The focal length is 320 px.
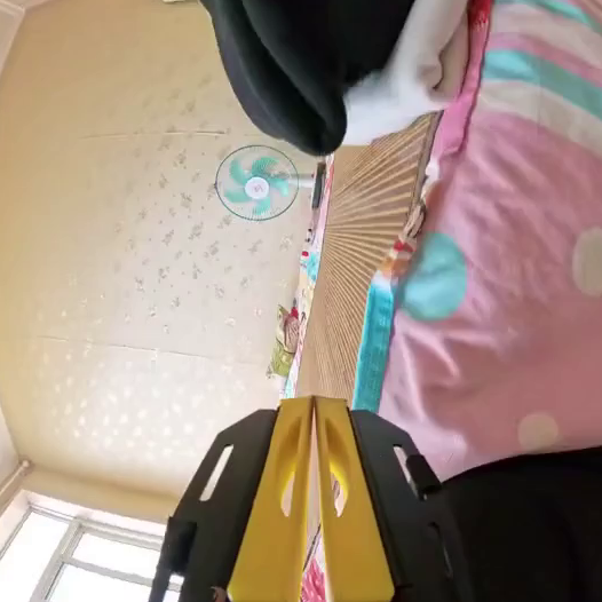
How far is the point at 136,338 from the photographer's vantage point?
67.40 inches

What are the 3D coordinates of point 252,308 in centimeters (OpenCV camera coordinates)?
(-25.3, 3.3, 168.0)

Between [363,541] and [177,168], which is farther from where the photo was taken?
[177,168]

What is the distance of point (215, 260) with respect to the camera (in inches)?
63.45

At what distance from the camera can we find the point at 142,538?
1.754m

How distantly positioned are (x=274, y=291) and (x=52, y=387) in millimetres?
1658

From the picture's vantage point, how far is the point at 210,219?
1556 mm

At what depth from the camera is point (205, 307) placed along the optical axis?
1.676 meters

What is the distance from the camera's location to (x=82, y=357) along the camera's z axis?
172.4cm

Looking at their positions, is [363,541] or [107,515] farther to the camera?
[107,515]

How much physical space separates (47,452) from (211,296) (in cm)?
192.9

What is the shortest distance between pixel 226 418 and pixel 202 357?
0.428m

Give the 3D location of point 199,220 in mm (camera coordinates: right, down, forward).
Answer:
(-486, -412, 1555)

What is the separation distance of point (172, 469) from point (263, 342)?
1.217m

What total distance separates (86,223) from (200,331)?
87.0cm

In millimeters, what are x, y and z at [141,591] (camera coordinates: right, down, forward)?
(-1133, 1815, 1353)

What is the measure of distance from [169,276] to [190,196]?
0.418 m

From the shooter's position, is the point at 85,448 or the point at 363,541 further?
the point at 85,448

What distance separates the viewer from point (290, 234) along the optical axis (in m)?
1.579

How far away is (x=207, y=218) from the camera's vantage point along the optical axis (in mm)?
1552

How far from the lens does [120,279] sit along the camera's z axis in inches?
63.79
